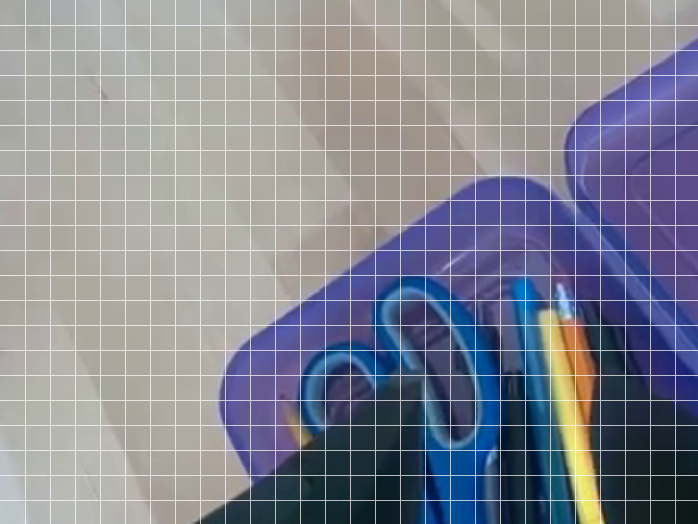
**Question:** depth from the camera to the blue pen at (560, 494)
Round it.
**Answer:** 9 inches.

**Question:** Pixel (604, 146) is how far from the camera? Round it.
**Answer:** 11 inches.

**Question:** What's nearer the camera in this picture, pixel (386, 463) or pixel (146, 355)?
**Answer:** Pixel (386, 463).

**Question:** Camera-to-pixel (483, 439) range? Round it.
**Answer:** 9 inches.

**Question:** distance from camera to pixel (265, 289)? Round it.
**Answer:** 12 inches.

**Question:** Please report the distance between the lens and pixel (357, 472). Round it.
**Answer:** 3 inches.

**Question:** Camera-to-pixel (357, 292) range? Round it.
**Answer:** 10 inches.

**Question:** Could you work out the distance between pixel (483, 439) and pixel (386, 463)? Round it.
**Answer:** 7 inches.

